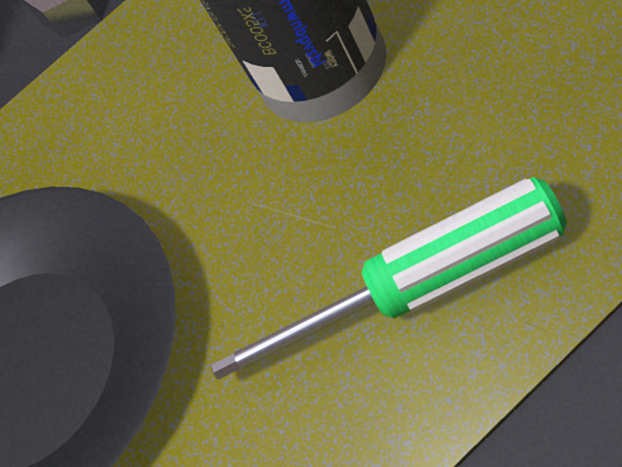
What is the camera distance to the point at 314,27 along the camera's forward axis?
0.408 m

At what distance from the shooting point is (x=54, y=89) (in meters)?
0.522

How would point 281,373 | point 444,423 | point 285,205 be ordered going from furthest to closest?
point 285,205 > point 281,373 > point 444,423

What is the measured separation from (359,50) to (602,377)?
166mm

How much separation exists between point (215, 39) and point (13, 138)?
0.112 m

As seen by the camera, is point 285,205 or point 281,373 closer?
point 281,373

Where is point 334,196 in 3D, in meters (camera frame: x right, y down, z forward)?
(0.010, -0.015, 0.428)

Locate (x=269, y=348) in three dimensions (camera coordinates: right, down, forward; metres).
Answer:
(-0.015, 0.042, 0.385)

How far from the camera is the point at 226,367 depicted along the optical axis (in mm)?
386

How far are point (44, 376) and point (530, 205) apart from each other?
207mm

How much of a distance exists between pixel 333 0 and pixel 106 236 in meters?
0.137

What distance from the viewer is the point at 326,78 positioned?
43.0 centimetres

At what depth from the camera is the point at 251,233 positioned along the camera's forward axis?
0.433 metres

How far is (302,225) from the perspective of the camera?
0.426m

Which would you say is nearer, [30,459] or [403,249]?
[403,249]

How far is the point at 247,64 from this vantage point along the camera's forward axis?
1.416 ft

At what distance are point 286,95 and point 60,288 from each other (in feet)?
0.416

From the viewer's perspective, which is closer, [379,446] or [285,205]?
[379,446]

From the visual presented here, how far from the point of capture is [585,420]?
1.144 feet

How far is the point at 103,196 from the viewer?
447 millimetres

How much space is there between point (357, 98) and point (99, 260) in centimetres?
12.9

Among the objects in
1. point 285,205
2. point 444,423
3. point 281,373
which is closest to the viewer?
point 444,423

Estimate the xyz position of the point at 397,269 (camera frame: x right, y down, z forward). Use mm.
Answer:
(31, 13, 372)
